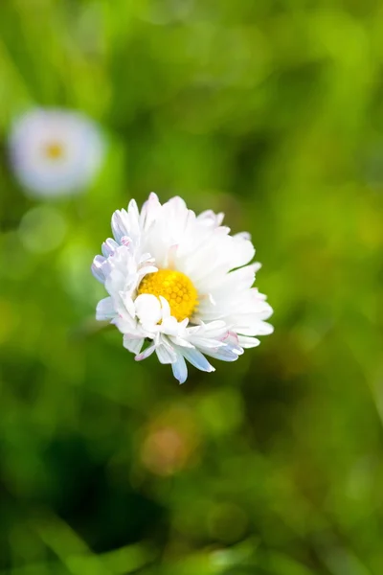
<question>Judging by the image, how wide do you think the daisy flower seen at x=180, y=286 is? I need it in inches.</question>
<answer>about 1 in</answer>
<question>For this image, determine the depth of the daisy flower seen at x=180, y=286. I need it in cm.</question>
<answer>about 14 cm</answer>
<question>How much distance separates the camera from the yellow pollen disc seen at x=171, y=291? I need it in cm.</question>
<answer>about 13 cm</answer>
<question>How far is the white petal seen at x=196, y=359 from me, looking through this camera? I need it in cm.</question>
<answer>about 13 cm</answer>
